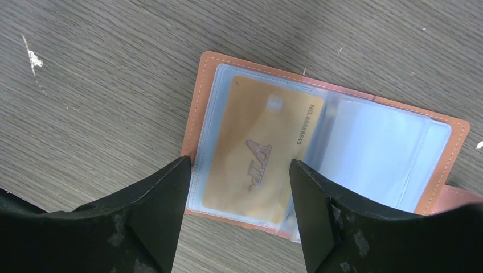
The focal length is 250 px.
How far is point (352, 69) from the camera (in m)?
0.14
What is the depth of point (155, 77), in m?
0.15
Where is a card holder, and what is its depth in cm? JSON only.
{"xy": [381, 143], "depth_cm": 14.2}
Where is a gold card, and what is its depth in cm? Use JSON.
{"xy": [272, 113], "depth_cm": 14.4}
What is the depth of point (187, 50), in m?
0.14
